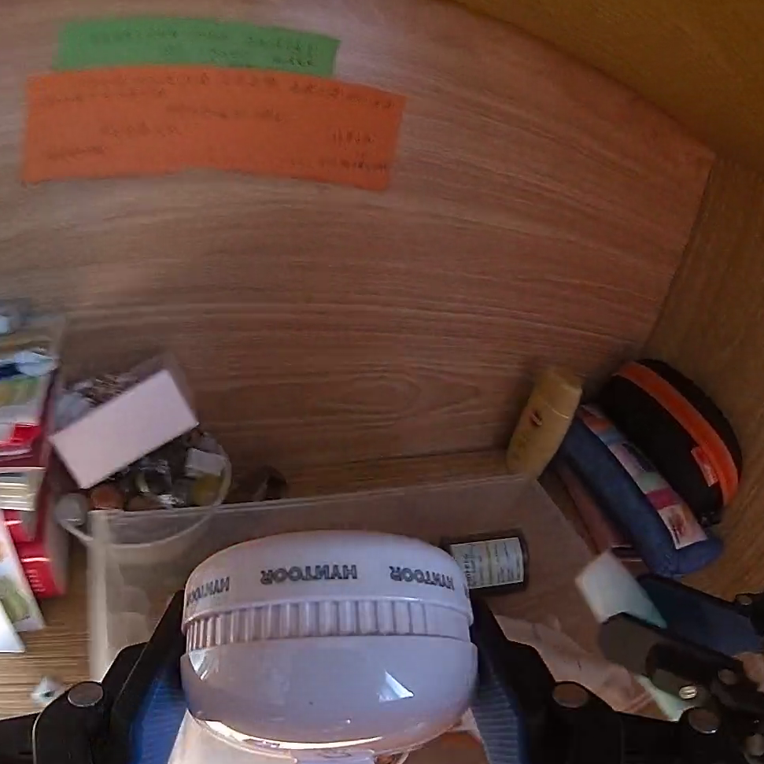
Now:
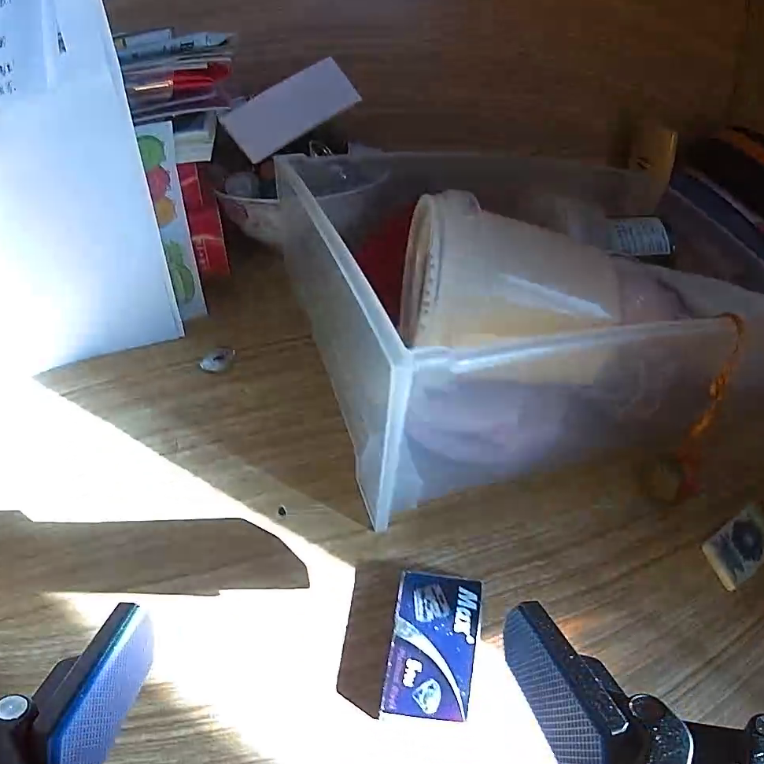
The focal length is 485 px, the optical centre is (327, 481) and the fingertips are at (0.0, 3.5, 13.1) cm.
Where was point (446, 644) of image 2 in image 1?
out of view
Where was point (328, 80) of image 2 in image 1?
[160, 406]
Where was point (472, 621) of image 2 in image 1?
out of view
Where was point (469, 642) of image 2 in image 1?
out of view
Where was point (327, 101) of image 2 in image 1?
[158, 429]
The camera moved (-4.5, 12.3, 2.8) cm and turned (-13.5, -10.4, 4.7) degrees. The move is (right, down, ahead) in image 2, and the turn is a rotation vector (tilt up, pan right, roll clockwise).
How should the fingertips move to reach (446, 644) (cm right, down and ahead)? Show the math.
Match in image 1: out of view, so can't triangulate
Depth by eye ≈ 13.9 cm
Right of the camera ≈ 3.6 cm
Down from the camera ≈ 5.0 cm
From the fingertips = (right, down, depth) − fingertips = (3.6, 5.0, 13.9) − (0.0, 3.5, 13.1) = (3.6, 1.5, 0.8) cm
Between the fingers? maybe
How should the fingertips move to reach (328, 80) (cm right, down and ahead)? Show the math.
Match in image 1: (160, 406)
Lens distortion: too large to triangulate
Depth by eye ≈ 18.7 cm
Right of the camera ≈ 0.0 cm
Down from the camera ≈ -20.8 cm
From the fingertips = (right, down, depth) − fingertips = (0.0, -20.8, 18.7) − (0.0, 3.5, 13.1) = (0.0, -24.3, 5.6) cm
Between the fingers? no
